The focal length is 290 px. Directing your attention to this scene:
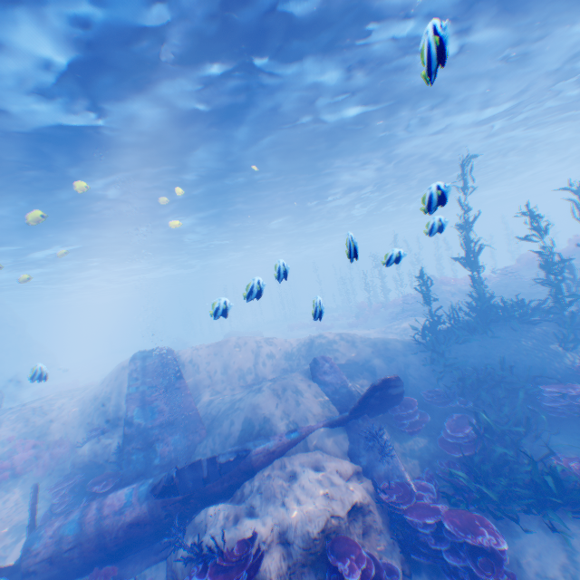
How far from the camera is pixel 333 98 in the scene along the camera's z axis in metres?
12.4

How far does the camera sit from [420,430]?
945 centimetres

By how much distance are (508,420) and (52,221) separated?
83.6 feet

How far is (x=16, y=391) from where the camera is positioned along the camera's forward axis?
35938 mm

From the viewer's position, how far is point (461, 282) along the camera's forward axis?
24281 mm

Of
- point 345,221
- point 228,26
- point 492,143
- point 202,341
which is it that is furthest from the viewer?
point 202,341

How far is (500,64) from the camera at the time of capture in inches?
497

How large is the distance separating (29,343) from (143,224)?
3384 centimetres

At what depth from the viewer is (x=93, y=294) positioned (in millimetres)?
60250

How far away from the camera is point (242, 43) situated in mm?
8727

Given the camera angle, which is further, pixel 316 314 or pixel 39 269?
pixel 39 269

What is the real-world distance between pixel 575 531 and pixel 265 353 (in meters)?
11.1

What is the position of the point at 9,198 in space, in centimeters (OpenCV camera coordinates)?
(-1422, -466, 1470)

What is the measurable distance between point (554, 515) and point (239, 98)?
1501 centimetres

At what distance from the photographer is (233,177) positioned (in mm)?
18094

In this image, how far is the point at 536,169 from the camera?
34531mm

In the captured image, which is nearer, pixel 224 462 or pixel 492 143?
pixel 224 462

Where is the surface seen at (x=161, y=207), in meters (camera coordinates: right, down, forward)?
(-9.04, -5.84, 20.44)

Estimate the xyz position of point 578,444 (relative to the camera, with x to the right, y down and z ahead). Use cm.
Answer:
(764, 409, 768)

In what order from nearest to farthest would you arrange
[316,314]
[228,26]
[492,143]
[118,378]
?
[316,314], [228,26], [118,378], [492,143]

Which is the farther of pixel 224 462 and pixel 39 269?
pixel 39 269

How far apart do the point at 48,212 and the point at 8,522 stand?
15402mm

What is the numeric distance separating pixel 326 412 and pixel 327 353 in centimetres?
413
